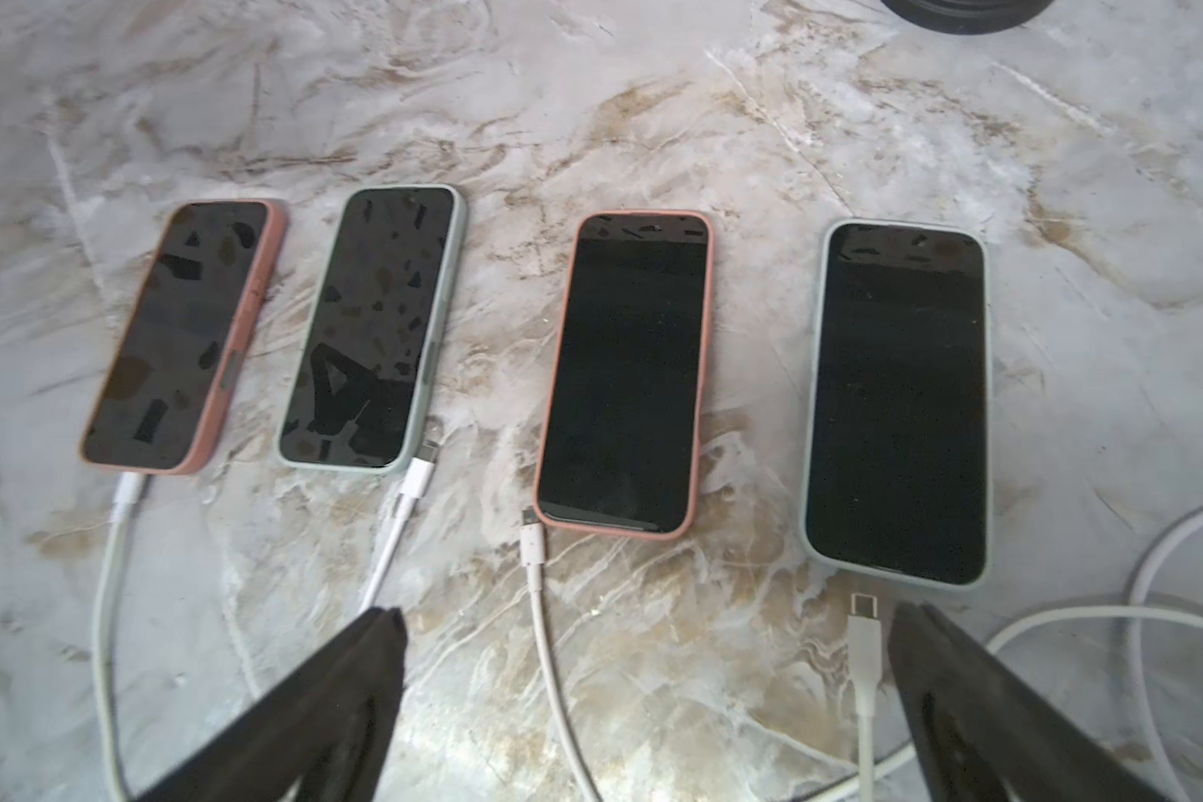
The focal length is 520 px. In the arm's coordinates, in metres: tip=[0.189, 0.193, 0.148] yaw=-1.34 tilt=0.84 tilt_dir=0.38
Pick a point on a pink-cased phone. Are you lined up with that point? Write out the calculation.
Pink-cased phone: pixel (585, 527)
Where the gripper would land, going straight down: (709, 586)
Gap right in the image ≈ -0.053 m
Gap up in the image ≈ 0.022 m
Image right, in the arm's axes = (cos(yaw), sin(yaw)) = (cos(-1.34), sin(-1.34)) = (0.229, -0.973)
Image up, in the arm's axes = (-sin(yaw), cos(yaw)) = (0.973, 0.229)
Move = gap right × image right + gap up × image up = -0.053 × (0.229, -0.973) + 0.022 × (0.973, 0.229) = (0.009, 0.057) m
Goal = tip + move = (0.189, 0.193) + (0.009, 0.057) = (0.198, 0.250) m
Distance to move = √(0.009² + 0.057²) = 0.058 m
Lined up (within 0.02 m)? 0.058 ≥ 0.02, so no
